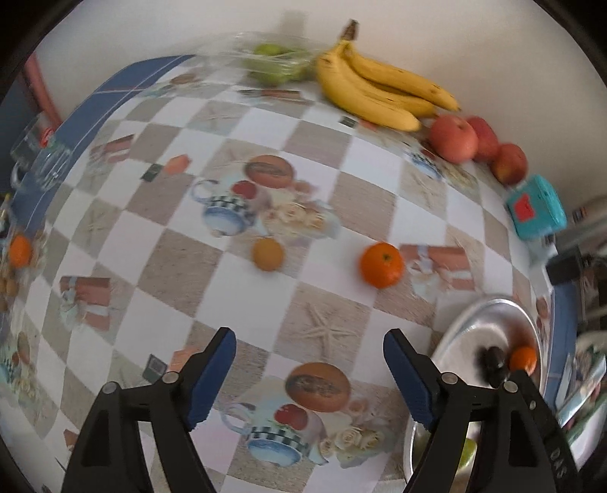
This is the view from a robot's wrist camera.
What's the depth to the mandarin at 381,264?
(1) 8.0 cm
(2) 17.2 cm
2
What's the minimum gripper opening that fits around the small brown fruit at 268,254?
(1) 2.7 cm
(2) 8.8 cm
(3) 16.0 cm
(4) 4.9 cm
1
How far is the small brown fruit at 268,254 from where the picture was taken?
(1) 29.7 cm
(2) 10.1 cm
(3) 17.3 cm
3
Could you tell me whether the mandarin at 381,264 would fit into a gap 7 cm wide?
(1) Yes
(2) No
1
